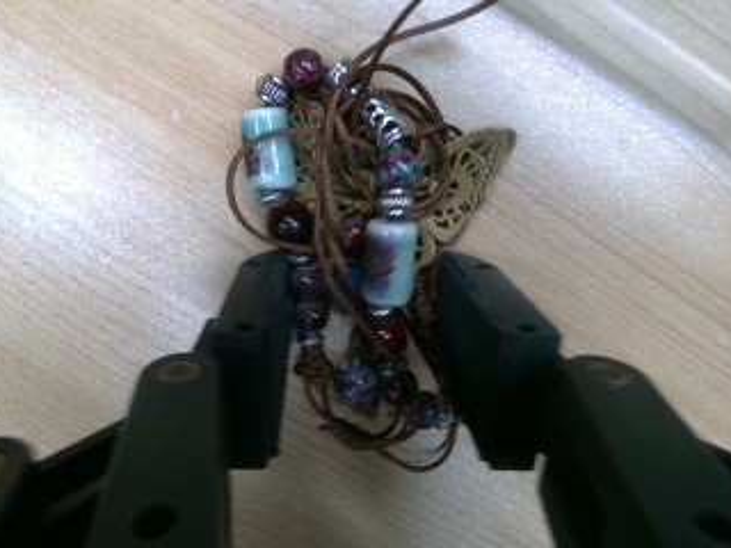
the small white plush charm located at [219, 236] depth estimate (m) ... Not in the image
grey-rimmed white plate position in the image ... Grey-rimmed white plate not visible
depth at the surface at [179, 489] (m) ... 0.049
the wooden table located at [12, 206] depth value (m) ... 0.099
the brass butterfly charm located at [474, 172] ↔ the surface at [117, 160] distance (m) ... 0.074
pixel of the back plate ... Not in frame
